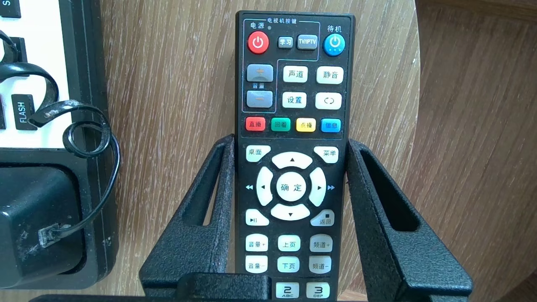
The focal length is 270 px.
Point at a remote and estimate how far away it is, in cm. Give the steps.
Pixel: (293, 175)
Edges: (236, 154), (344, 157)
Size in the image = √((344 - 236)² + (157 - 154)²) = 108 px
Physical size ≈ 4.5 cm
Distance from the camera = focal length × physical size / size in the image = 270 × 4.5 / 108 = 11.2 cm
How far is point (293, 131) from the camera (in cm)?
11.3
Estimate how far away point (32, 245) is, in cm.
11.4
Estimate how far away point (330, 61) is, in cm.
10.9
